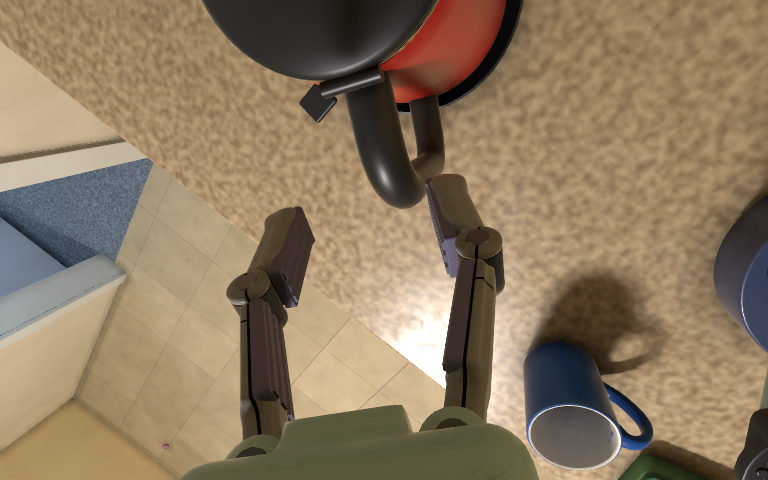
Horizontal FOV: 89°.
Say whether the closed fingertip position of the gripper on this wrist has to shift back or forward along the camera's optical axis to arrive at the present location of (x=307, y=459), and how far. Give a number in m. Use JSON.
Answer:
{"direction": "back", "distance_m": 0.073}

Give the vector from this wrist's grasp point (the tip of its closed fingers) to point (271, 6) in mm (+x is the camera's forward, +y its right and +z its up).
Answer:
(33, -41, 94)

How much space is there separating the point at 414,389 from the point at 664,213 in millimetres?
1478

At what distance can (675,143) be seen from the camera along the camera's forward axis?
13.11 inches

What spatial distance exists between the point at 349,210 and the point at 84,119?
104.9 cm

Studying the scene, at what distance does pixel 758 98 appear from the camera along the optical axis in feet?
1.009

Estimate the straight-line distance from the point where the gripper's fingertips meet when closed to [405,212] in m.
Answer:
0.293

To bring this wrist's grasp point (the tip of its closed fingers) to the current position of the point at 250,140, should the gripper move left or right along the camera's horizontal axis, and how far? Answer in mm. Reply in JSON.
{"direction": "left", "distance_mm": 142}

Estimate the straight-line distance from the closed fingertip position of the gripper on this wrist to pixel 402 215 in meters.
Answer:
0.294

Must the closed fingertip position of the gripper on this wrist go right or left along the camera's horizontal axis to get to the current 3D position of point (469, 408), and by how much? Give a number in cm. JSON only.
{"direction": "right", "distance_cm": 2.1}

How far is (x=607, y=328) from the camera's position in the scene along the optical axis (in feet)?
1.342

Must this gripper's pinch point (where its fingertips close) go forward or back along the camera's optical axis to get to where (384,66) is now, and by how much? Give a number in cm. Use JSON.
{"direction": "forward", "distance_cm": 4.9}

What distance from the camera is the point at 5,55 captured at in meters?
0.800

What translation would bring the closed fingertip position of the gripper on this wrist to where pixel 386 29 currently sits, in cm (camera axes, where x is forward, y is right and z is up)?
(2.7, 0.7, 8.1)

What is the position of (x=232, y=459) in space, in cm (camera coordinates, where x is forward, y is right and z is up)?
(6.1, -2.3, -3.4)

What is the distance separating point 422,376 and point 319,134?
141.6 centimetres

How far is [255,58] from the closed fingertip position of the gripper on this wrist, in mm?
106

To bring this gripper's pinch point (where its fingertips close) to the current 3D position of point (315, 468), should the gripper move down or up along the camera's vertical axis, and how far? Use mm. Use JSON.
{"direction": "down", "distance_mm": 34}

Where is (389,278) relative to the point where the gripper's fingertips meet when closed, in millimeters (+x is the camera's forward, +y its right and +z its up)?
(325, 12, -47)

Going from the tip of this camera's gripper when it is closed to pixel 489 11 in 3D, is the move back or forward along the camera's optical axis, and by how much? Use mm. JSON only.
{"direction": "forward", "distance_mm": 115}
